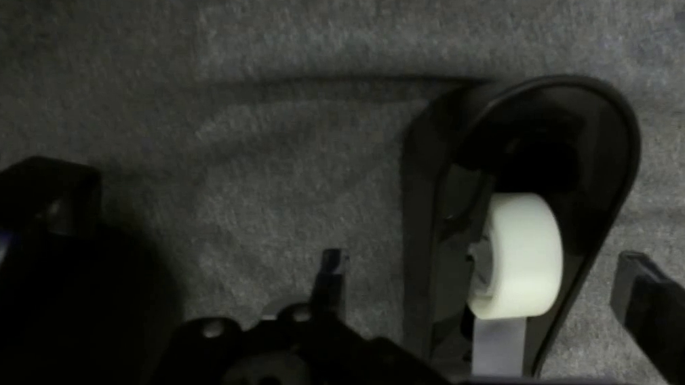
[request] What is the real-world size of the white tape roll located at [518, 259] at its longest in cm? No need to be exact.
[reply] 4 centimeters
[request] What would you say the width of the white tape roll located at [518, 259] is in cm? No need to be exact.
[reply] 3 centimeters
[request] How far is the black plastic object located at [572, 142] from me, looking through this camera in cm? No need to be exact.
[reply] 14 centimeters
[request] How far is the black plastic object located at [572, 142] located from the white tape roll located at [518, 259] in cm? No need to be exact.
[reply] 4 centimeters
